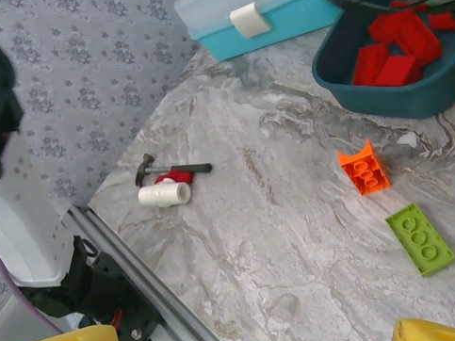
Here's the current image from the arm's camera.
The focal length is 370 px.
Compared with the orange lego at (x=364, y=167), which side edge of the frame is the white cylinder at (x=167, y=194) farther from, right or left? Right.
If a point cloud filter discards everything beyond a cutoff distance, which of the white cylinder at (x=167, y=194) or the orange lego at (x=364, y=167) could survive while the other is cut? The orange lego.
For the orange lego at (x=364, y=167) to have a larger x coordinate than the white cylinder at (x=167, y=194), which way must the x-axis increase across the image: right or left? Right.
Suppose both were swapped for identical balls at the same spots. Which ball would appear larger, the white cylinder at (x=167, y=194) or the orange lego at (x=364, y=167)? The orange lego.
